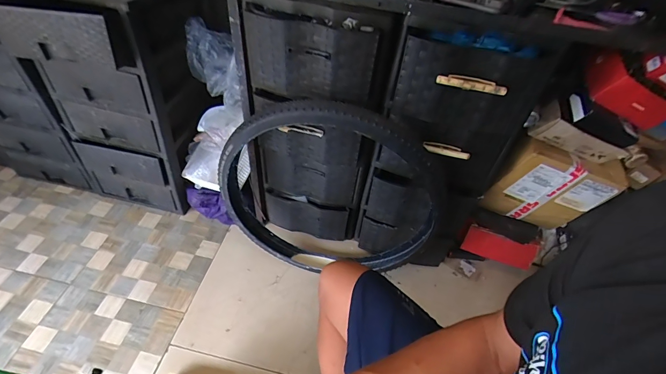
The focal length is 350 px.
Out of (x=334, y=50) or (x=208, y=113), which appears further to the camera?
(x=208, y=113)

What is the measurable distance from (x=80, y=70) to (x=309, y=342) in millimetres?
1031

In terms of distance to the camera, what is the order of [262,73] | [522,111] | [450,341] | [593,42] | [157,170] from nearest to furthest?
[450,341]
[593,42]
[522,111]
[262,73]
[157,170]

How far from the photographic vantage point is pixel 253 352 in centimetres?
104.8

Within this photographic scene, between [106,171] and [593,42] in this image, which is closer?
[593,42]

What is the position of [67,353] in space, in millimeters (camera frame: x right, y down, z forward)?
(-762, 480, 1011)

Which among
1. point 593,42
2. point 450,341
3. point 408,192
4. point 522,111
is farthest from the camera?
point 408,192

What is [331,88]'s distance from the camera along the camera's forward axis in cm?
83.7

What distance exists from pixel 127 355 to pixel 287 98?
0.87 meters

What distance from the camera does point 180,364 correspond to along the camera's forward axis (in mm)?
1019

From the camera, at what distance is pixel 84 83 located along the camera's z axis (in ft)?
3.33

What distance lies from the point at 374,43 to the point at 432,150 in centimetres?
30.6

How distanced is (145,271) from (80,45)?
28.45 inches

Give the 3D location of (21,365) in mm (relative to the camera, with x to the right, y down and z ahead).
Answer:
(-875, 500, 987)

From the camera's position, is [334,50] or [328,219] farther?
[328,219]

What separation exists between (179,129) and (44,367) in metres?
0.78

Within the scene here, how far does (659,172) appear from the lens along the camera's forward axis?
100.2cm

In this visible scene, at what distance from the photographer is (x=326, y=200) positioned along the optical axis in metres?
1.19

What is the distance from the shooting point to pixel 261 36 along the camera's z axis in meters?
0.79

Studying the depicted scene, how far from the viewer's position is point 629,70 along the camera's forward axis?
815 mm

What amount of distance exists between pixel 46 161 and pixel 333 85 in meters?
1.20

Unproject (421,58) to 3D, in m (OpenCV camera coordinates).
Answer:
(0.185, -0.270, 0.738)

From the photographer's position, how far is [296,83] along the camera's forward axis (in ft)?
2.80
